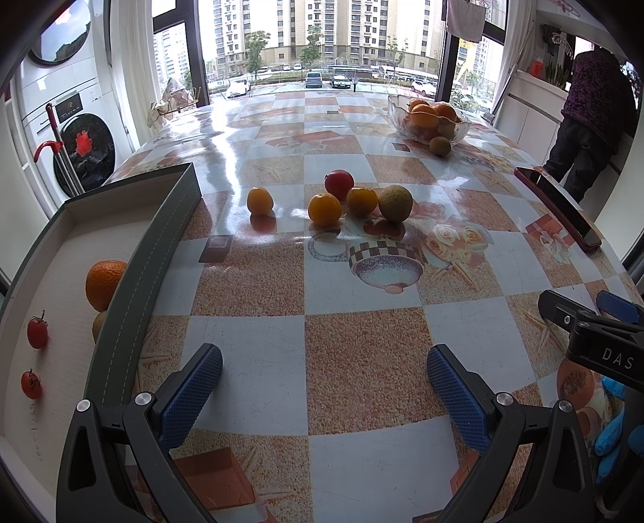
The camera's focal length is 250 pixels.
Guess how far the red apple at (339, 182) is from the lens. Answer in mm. ~181 millimeters
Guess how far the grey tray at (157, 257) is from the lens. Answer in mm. ~134 millimeters
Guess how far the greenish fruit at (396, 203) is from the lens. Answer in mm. ~162 millimeters
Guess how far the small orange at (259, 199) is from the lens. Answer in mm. ~170 millimeters
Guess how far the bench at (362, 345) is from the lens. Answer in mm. ~119 millimeters
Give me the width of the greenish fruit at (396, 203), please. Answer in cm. ~2.6 centimeters
